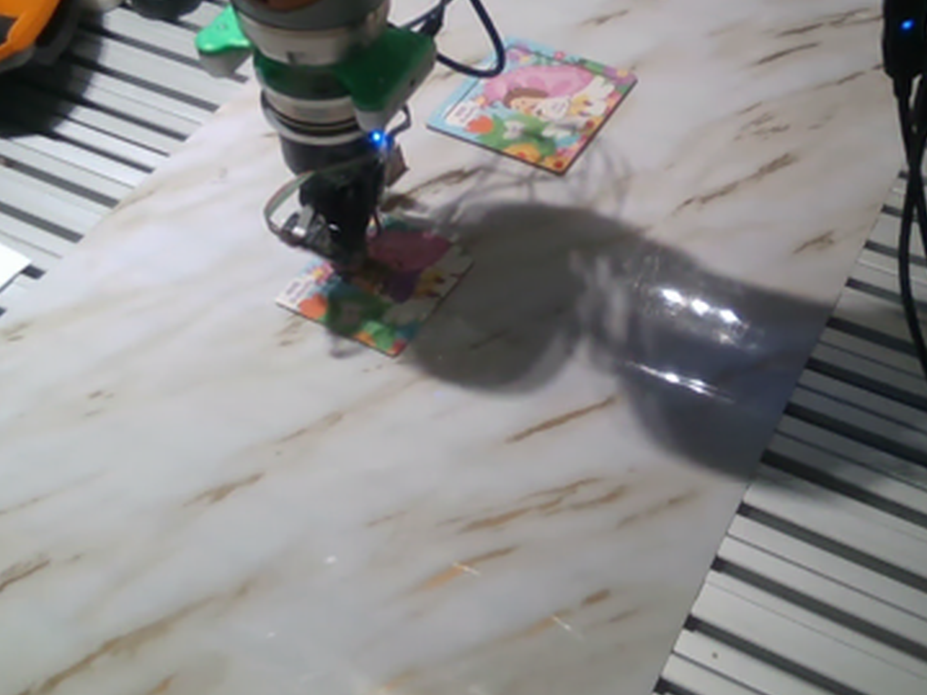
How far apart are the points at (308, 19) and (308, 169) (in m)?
0.150
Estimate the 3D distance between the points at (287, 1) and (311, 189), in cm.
18.6
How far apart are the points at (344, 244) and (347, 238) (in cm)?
0.5
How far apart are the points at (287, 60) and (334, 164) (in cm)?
10.4
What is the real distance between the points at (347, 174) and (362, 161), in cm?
1.4
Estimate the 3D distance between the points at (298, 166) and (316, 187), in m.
0.020
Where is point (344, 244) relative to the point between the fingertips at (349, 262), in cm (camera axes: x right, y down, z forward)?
0.7, -1.5, -5.0
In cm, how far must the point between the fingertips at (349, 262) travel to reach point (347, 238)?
5.4
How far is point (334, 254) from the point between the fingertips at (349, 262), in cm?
6.4
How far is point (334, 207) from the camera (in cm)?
88.5
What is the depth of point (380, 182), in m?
0.944
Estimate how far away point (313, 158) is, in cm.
83.2
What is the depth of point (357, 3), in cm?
72.8
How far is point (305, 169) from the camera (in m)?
0.842
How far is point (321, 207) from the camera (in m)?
0.866
